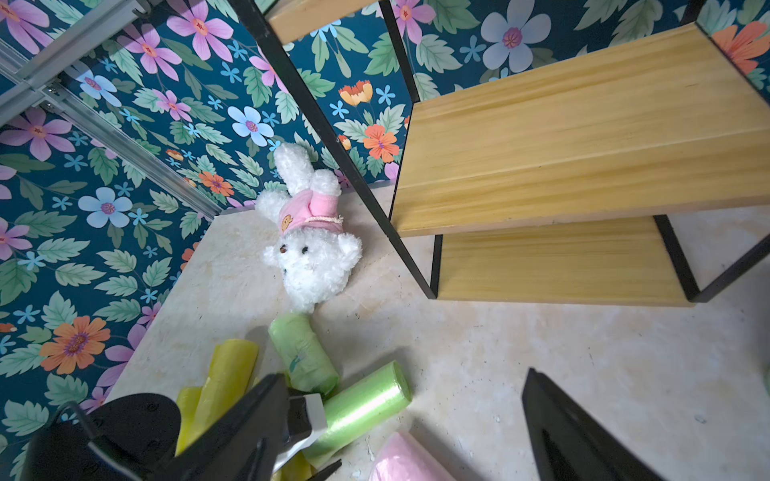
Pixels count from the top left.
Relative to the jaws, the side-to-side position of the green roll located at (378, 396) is 2.8 centimeters left.
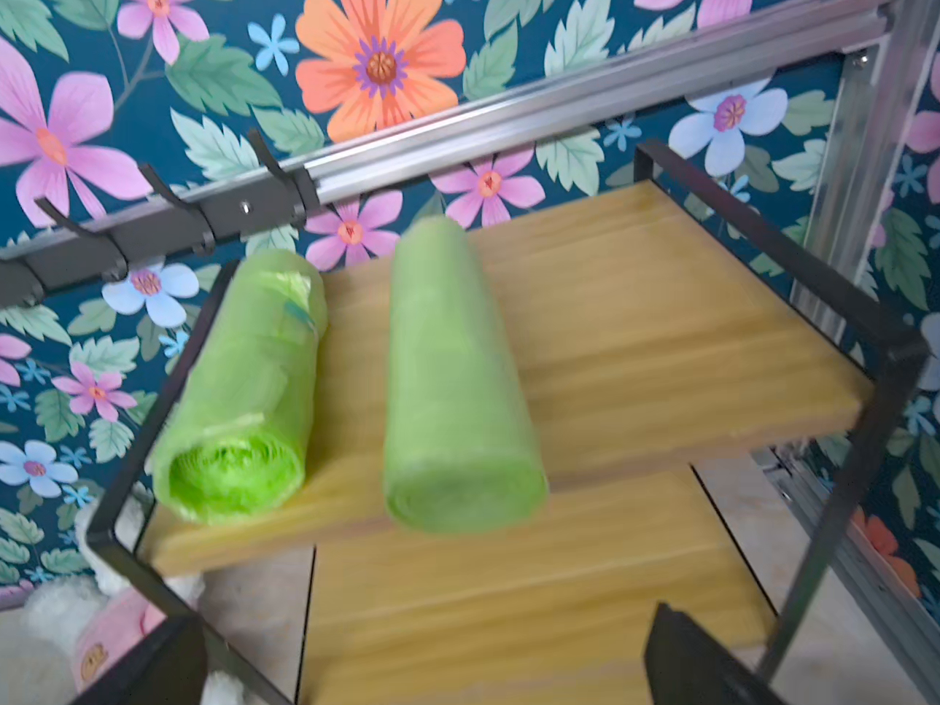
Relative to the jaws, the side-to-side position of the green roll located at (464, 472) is 1.0 centimeters right.
